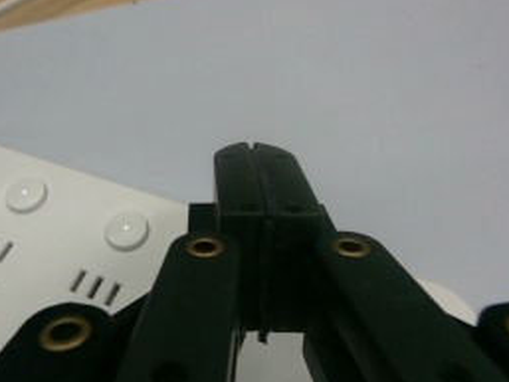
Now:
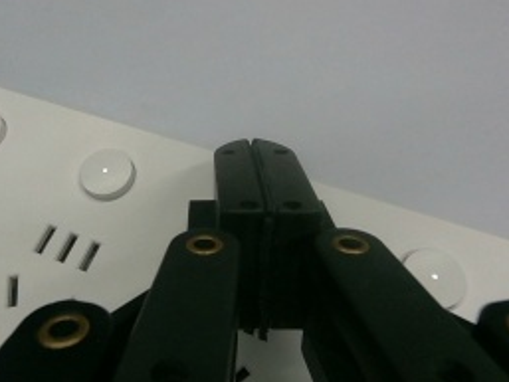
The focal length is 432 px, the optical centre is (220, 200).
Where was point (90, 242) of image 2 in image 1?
[113, 283]
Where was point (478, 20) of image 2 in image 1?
[430, 105]
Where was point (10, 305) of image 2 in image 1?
hidden
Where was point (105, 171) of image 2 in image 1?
[126, 228]
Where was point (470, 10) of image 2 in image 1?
[424, 97]
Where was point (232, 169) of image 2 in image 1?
on the gripper
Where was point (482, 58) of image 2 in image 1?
[433, 136]
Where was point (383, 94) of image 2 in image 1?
[351, 165]
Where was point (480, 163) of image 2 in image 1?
[429, 223]
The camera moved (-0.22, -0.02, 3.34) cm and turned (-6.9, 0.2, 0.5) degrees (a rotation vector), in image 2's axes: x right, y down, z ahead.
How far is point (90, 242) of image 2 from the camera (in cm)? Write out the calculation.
Match in image 1: (113, 283)
Lens distortion: small
Corrected for the turn = (113, 283) rotated by (6.9, -0.2, -0.5) degrees = (114, 231)
Parallax in x = 114 − 90 = 24 px
Pixels from centre = 114 − 220 = -106 px
Depth = (focal length × move right − pixels from centre × move ahead) ÷ parallax = (432 × (-0.22) − (-106) × 3.34) ÷ 24 = (-95.04 − (-354.04)) ÷ 24 = 259 ÷ 24 = 10.8 cm
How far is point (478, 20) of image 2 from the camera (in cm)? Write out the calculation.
Match in image 1: (430, 105)
Lens distortion: small
Corrected for the turn = (430, 105) rotated by (6.9, -0.2, -0.5) degrees = (434, 47)
Parallax in x = 434 − 478 = -44 px
Pixels from centre = 434 − 220 = 214 px
Depth = (focal length × move right − pixels from centre × move ahead) ÷ parallax = (432 × (-0.22) − 214 × 3.34) ÷ (-44) = (-95.04 − 714.76) ÷ (-44) = -809.8 ÷ (-44) = 18.4 cm
